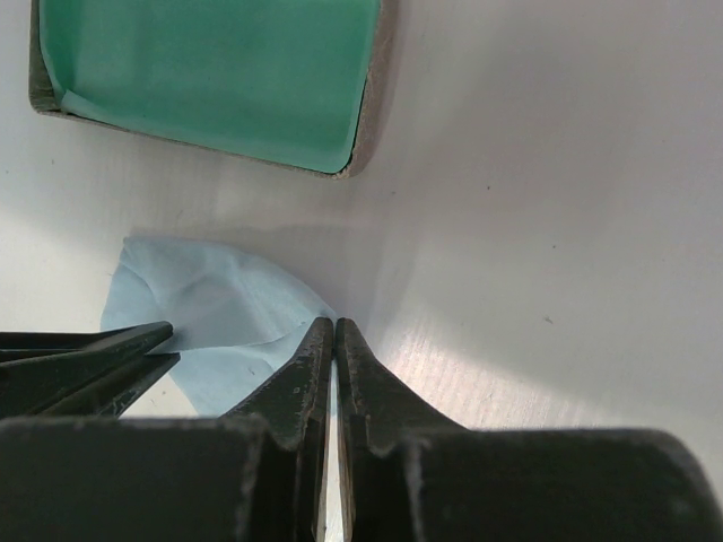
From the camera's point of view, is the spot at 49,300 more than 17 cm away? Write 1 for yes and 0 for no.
1

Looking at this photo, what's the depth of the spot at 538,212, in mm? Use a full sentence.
The distance between the lens and the spot at 538,212 is 153 mm.

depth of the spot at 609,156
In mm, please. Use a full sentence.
The estimated depth of the spot at 609,156 from the camera is 143 mm.

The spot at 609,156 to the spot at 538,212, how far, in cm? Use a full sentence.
The direct distance between the spot at 609,156 and the spot at 538,212 works out to 2.5 cm.

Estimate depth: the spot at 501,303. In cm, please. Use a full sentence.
Seen from the camera, the spot at 501,303 lies at a depth of 16.2 cm.

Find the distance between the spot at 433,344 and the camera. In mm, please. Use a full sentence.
The z-distance from the camera to the spot at 433,344 is 174 mm.

